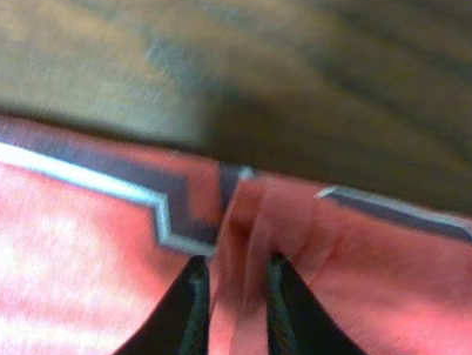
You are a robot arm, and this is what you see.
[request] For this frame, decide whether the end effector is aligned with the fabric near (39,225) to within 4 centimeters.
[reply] No.
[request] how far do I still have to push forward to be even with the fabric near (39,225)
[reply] The fabric near (39,225) is 1.1 centimeters ahead.
